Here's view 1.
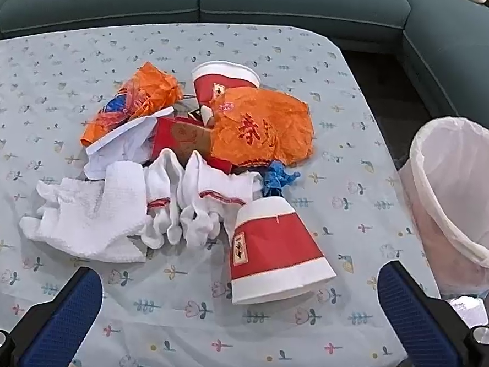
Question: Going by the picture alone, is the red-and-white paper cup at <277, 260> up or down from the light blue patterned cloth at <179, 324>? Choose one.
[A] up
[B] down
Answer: A

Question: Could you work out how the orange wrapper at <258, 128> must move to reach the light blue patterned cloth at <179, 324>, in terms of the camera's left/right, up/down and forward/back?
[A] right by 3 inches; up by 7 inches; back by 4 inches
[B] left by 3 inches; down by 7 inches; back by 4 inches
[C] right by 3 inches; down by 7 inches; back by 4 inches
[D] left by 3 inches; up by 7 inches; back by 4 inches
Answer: B

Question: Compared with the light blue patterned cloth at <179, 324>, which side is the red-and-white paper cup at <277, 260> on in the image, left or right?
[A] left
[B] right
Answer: B

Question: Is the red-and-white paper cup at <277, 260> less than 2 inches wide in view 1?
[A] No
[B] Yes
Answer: A

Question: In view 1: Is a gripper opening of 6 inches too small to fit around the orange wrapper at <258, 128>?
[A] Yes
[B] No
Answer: B

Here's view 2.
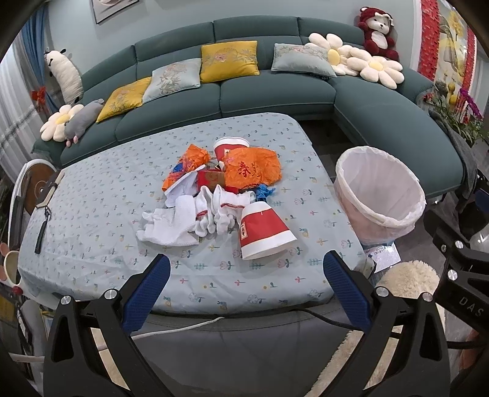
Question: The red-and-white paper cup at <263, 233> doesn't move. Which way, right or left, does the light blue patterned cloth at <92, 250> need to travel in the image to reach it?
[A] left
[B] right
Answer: B

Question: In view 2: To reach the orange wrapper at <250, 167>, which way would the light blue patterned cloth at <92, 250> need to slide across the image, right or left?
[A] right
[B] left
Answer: A

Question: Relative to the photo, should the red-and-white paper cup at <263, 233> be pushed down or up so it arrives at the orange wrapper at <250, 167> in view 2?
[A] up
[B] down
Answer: A

